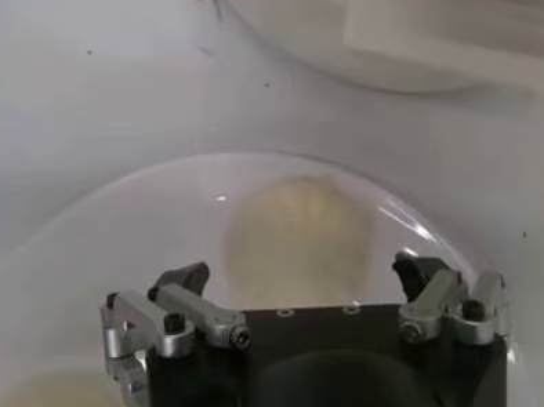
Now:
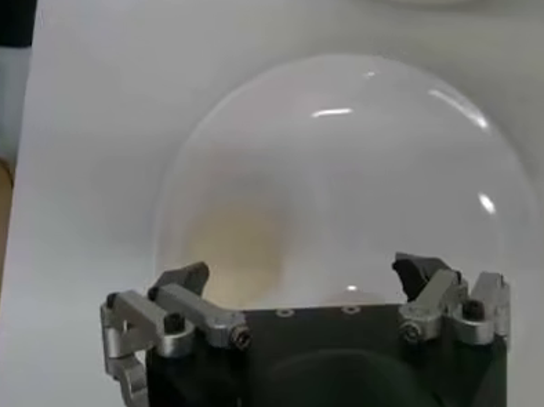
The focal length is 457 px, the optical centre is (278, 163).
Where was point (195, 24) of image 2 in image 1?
[57, 83]
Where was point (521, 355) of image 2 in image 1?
out of view
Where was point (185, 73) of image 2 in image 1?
[30, 154]
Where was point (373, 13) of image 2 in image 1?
[315, 91]
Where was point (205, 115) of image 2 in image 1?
[50, 219]
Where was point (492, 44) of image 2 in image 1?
[473, 149]
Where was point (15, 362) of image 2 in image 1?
out of view
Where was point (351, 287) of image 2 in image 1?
out of view
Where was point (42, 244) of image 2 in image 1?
out of view
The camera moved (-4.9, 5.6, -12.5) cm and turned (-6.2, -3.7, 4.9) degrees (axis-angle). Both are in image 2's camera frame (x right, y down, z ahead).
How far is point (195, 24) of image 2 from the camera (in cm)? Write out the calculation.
In image 1: (57, 83)
Lens distortion: small
With the camera's turn undone = (57, 83) rotated by (6.2, 3.7, -4.9) degrees = (80, 52)
Disparity in x = 80 - 195 = -115 px
Pixels from centre = 80 - 278 = -198 px
Depth = (focal length × move right - pixels from centre × move ahead) / disparity = (457 × (-4.9) - (-198) × (-12.5)) / (-115) = (-2239.3 - 2475) / (-115) = -4714.3 / (-115) = 41.0 cm
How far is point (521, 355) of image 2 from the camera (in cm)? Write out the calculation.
In image 1: out of view, so can't triangulate
Depth by eye ≈ 39.7 cm
